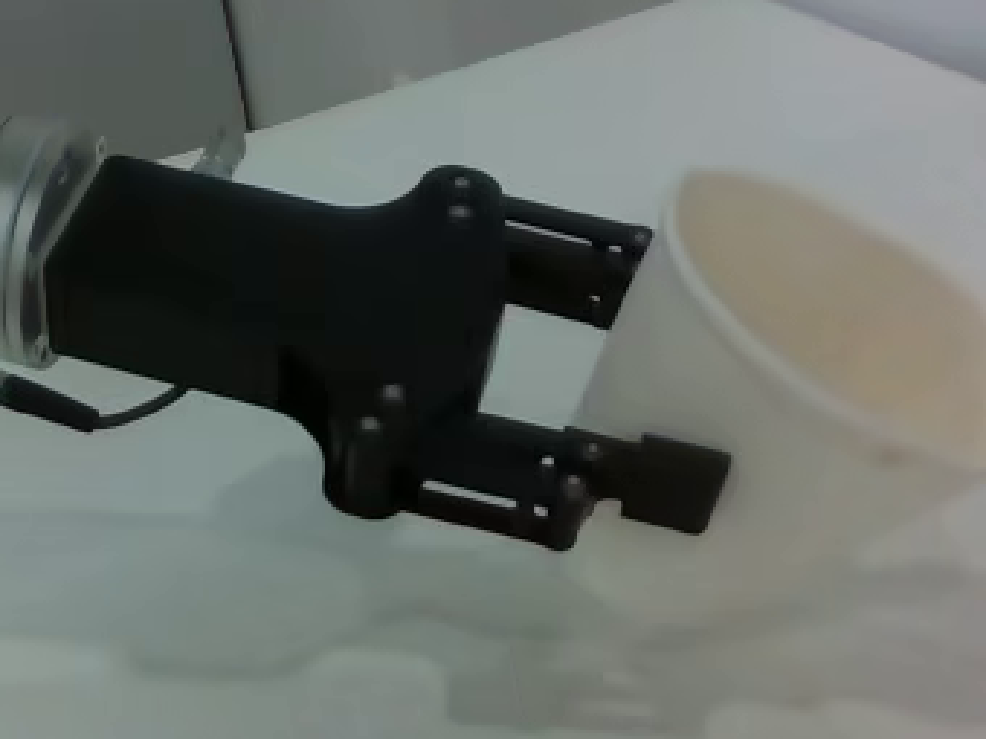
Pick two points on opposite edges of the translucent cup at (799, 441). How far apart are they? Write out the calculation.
Actual size ≈ 10.1 cm
Endpoints: (718, 616), (893, 240)
Size in pixels = √((893 − 718)² + (616 − 240)²) = 415 px
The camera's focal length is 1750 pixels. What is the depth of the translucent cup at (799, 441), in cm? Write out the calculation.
Depth = focal length × actual size / size in pixels = 1750 × 10.1 / 415 = 42.6 cm
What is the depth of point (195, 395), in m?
0.576
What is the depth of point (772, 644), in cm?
42.4
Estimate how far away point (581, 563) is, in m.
0.461
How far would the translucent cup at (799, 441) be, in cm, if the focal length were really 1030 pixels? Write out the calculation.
Depth = focal length × actual size / size in pixels = 1030 × 10.1 / 415 = 25.1 cm
